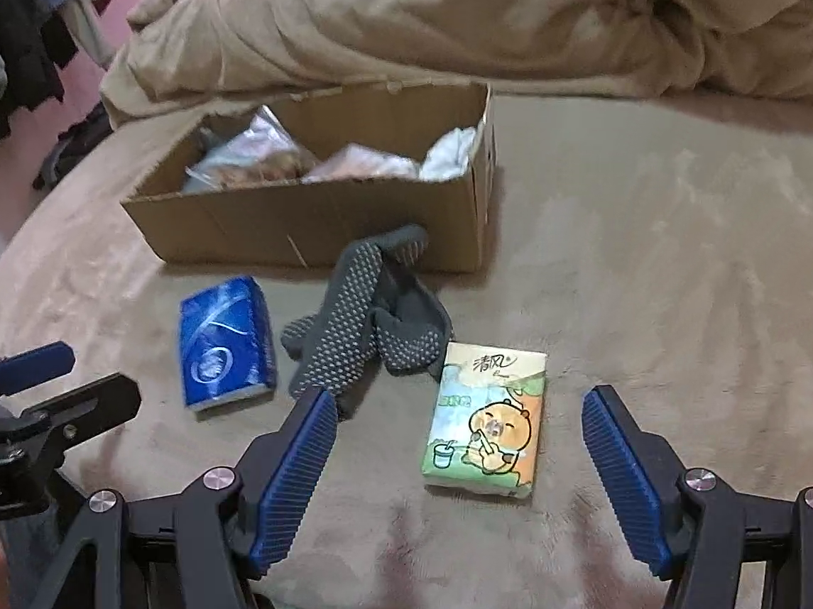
What's the minimum gripper opening that fits around the cartoon tissue pack at (491, 392)?
Answer: Close to 4.5cm.
What is the direct line distance between the cardboard box at (302, 225) and the cartoon bear at (499, 426)?
Answer: Roughly 15.3cm.
How much is the distance from the blue packet at (223, 331) to the cartoon tissue pack at (491, 392)?
Answer: It comes to 15.4cm.
